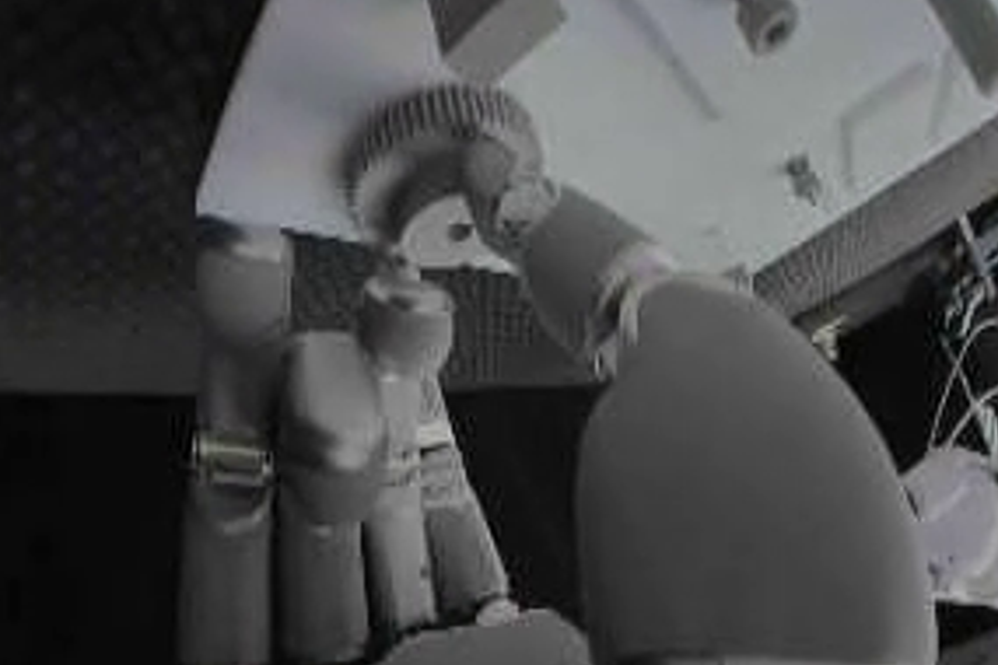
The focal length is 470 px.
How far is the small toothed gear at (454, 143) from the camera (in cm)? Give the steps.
Real span: about 4.9 cm
Edge pixels: (379, 243), (495, 89)
Span in pixels = sqrt((495 - 379)^2 + (243 - 89)^2) = 193 px
Depth = focal length * real span / span in pixels = 470 * 4.9 / 193 = 11.9 cm
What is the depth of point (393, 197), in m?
0.129
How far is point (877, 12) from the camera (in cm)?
11.3
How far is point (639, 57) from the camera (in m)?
0.126
